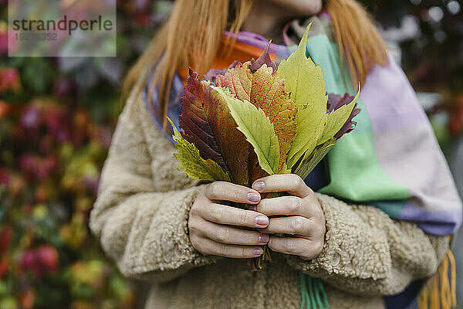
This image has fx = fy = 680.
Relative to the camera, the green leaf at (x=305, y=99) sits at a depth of 73.1 cm.
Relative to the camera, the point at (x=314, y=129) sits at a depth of 72.6 cm.
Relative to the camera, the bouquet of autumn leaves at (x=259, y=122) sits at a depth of 70.0 cm.
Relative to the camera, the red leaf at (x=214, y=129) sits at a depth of 73.1 cm.
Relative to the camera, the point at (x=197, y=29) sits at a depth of 99.1 cm.
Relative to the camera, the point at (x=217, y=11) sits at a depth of 98.0 cm.
